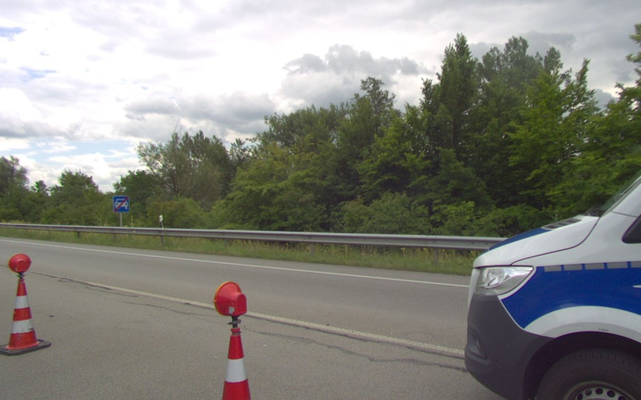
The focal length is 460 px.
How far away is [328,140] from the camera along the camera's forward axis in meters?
25.6

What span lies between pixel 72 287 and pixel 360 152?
14.6m

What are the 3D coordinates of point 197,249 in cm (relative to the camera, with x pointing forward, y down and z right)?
(1635, 170, -431)

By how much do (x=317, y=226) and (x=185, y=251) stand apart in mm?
5516

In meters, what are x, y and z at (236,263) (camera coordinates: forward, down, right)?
(13.09, 1.74, -2.35)

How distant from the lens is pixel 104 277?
35.6 ft

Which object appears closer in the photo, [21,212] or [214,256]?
[214,256]

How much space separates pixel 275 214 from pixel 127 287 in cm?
1064

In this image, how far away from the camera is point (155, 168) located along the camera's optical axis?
170 feet

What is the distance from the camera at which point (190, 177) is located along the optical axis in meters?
51.6

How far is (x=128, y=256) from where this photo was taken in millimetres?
15876

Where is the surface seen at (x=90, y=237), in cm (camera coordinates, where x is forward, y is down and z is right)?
(2596, 200, -1270)

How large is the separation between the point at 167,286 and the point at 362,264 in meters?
4.91

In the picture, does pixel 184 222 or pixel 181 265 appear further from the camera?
pixel 184 222

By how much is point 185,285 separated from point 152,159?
43727 mm

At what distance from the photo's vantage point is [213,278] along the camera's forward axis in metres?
10.3

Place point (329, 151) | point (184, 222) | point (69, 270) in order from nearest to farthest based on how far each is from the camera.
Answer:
point (69, 270) → point (329, 151) → point (184, 222)

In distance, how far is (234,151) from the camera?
262 feet

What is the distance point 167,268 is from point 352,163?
1148cm

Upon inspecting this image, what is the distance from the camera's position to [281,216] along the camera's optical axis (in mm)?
20784

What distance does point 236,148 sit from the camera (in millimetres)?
79812

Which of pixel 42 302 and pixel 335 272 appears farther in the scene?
pixel 335 272

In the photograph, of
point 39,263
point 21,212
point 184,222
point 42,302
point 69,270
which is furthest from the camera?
point 21,212
